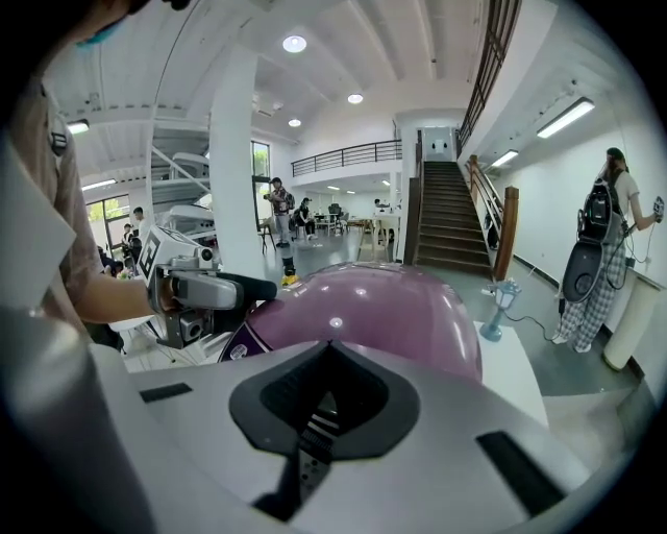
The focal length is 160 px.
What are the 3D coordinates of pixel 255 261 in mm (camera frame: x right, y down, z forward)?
(-623, -25, 1206)

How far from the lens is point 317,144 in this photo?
636.2 cm

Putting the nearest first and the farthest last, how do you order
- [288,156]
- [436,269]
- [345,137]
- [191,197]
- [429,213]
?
[191,197] → [436,269] → [429,213] → [345,137] → [288,156]

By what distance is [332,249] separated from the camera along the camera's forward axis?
3.729 metres

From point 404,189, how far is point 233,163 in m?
2.078

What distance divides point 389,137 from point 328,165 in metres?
2.872

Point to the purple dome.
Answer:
[386, 308]

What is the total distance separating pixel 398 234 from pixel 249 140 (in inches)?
85.57

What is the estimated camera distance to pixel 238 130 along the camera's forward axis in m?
0.832

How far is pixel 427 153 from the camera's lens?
549.0cm

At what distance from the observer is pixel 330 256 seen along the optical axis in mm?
3322

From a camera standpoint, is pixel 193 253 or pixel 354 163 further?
pixel 354 163

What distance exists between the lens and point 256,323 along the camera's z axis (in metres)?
0.157

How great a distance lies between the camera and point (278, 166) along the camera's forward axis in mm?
6742

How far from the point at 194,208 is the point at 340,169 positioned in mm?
6640

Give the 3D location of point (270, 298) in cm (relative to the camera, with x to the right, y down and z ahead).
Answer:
(-8.1, 4.5, 19.6)

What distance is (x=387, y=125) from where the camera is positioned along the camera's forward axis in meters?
4.896

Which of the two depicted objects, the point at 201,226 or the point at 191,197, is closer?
the point at 201,226

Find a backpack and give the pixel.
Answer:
(606, 219)
